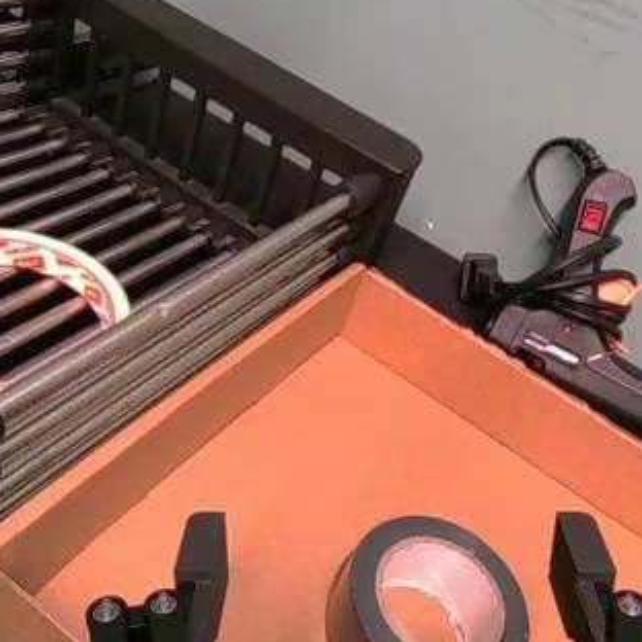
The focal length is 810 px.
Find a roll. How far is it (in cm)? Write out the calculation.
Pixel: (424, 610)
Edges: (328, 608), (525, 608)
Apparent span = 525 - 328 = 197 px
Physical span ≈ 6.1 cm
Depth = focal length * physical span / apparent span = 810 * 6.1 / 197 = 25.1 cm
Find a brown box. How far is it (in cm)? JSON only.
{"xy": [361, 414], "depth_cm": 34.0}
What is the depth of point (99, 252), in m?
0.37
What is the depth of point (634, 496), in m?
0.33
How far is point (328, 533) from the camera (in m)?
0.29
